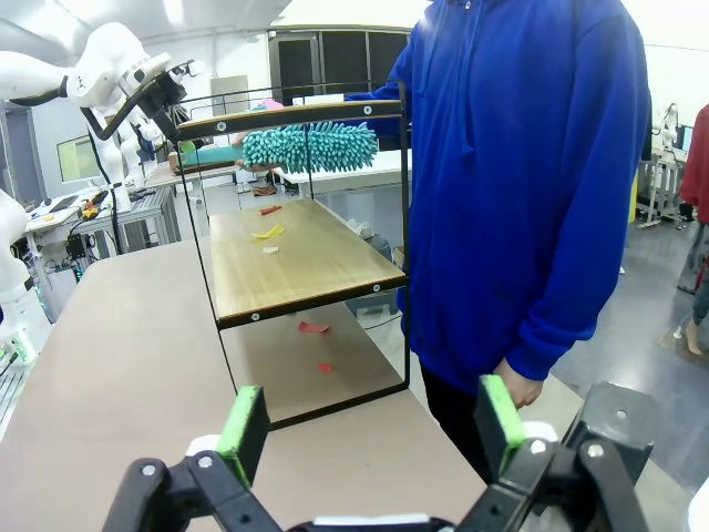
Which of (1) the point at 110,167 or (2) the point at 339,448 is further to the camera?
(1) the point at 110,167

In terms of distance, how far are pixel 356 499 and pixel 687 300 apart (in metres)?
2.77

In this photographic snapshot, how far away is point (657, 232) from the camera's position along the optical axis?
10.319 ft

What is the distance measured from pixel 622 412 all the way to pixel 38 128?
22.212 ft

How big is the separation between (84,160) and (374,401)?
318.8cm

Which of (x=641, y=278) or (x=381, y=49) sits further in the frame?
(x=381, y=49)

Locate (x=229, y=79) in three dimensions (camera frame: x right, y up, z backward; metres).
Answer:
(-1.948, 3.044, -5.457)

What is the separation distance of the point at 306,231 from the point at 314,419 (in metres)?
0.27

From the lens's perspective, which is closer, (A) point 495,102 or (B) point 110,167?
(A) point 495,102

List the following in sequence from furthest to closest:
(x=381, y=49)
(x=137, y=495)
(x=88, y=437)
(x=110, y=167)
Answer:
(x=381, y=49)
(x=110, y=167)
(x=88, y=437)
(x=137, y=495)

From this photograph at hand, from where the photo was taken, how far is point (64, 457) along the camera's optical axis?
37.7 centimetres

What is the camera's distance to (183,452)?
40.5 centimetres

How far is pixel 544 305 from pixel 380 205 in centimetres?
219.5

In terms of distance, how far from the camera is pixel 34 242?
6.201 feet

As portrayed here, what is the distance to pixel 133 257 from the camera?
997 mm

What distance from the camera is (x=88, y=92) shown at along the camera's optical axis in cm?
57.7

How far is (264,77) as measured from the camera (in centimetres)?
583.6

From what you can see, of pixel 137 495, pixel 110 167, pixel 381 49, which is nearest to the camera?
pixel 137 495

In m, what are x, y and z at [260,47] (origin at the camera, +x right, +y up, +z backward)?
(-1.521, 3.674, -5.560)

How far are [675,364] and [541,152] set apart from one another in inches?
73.45

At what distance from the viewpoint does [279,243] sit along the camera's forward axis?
0.55 meters

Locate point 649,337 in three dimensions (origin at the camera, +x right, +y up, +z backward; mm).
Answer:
(1605, -338, -1736)

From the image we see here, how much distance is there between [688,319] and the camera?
1802 millimetres
